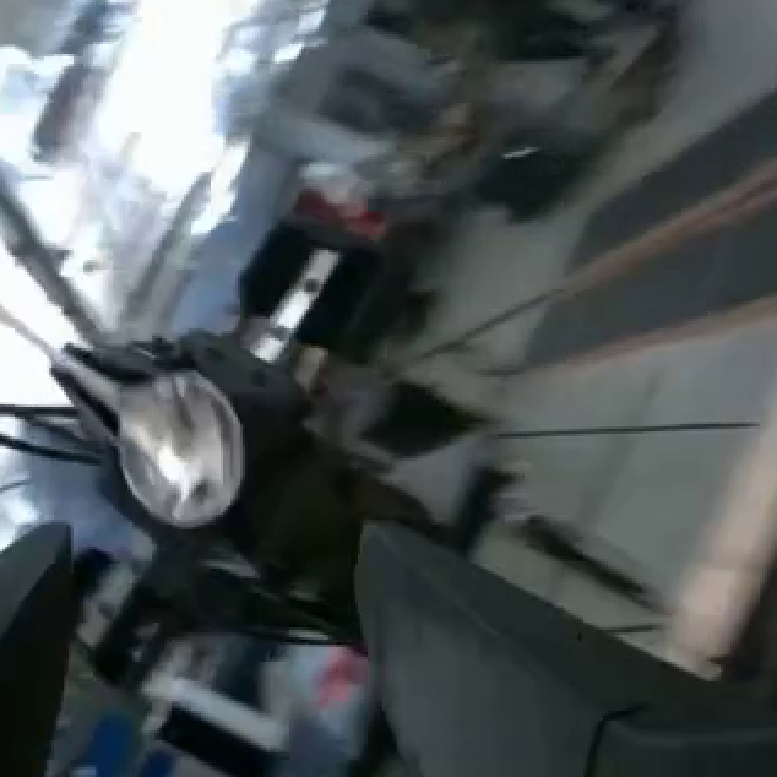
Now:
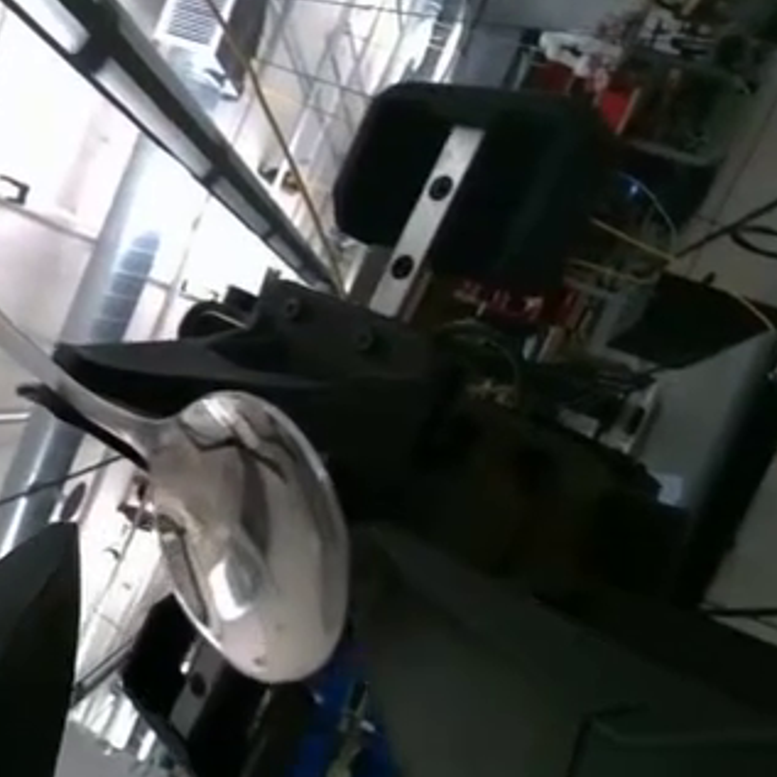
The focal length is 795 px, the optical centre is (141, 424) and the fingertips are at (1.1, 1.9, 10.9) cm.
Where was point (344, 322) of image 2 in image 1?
[242, 362]
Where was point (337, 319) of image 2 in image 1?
[237, 360]
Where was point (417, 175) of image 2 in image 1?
[291, 274]
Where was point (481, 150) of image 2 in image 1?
[338, 267]
